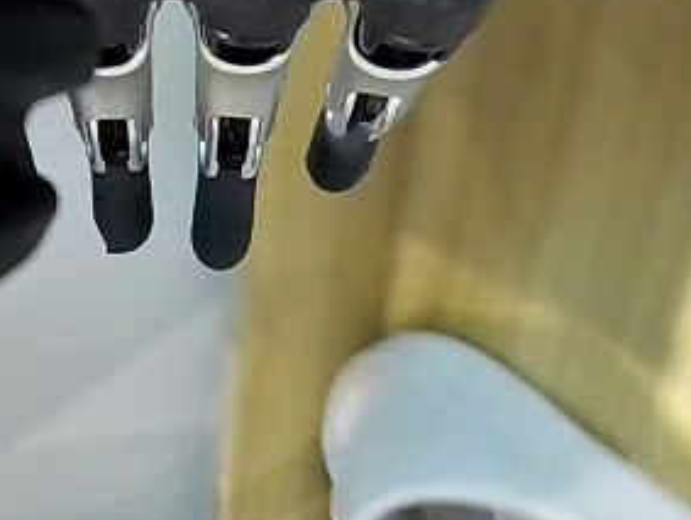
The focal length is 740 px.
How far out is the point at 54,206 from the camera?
0.191 ft

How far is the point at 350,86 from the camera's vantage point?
137 mm

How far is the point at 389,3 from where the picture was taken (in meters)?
0.091

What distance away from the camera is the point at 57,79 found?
0.179ft

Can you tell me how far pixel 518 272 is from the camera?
0.263m

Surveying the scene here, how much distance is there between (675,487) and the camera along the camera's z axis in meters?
0.215

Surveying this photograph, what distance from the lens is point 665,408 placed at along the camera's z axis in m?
0.215

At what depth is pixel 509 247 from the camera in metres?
0.265

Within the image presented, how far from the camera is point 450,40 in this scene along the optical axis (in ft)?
0.357
